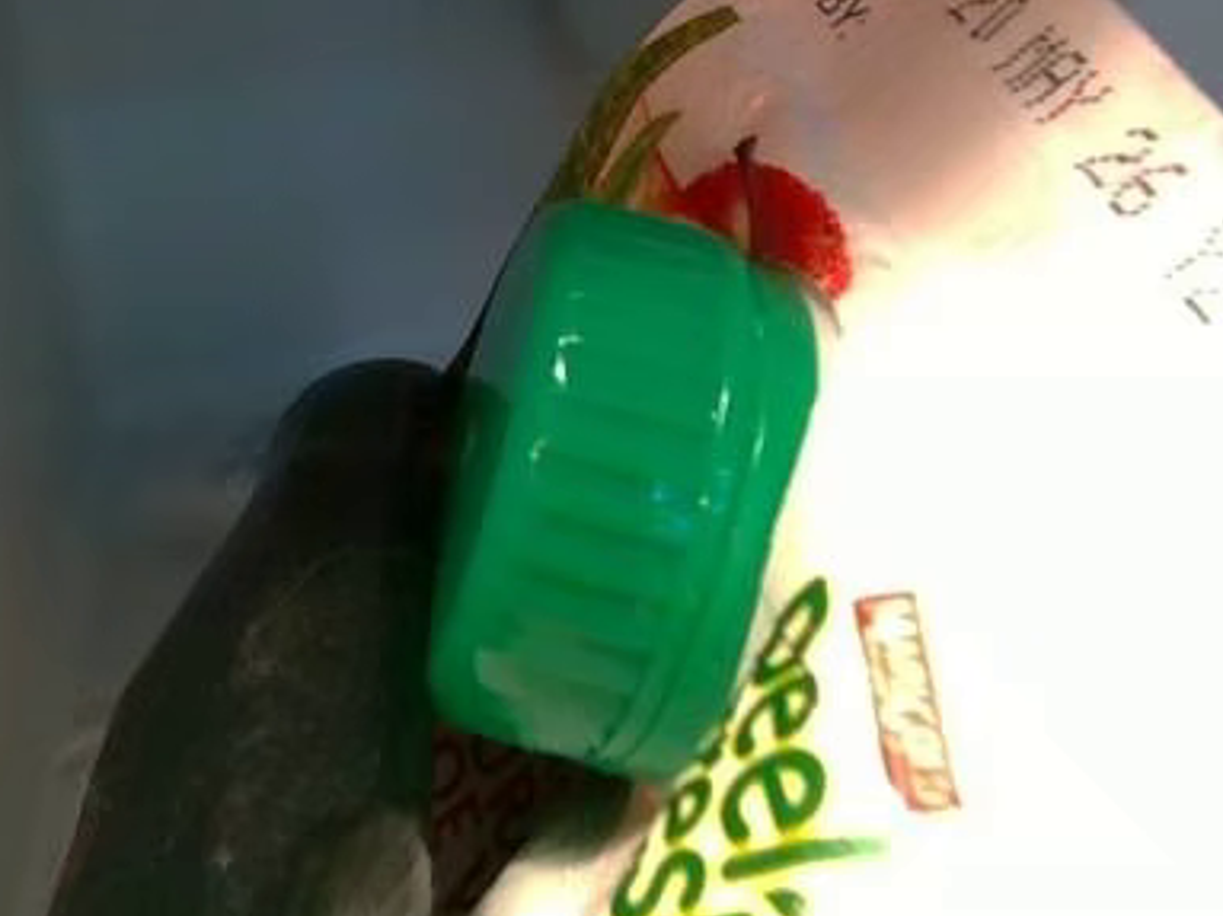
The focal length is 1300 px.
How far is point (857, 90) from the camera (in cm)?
7.5
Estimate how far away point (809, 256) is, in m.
0.07
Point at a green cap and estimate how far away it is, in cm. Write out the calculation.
Pixel: (640, 378)
Edges: (542, 749), (685, 226)
Span in pixels = sqrt((685 - 542)^2 + (749 - 226)^2) = 542 px
Physical span: about 2.7 cm
Distance from the camera = focal length * physical span / span in pixels = 1300 * 2.7 / 542 = 6.5 cm
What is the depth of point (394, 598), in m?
0.07
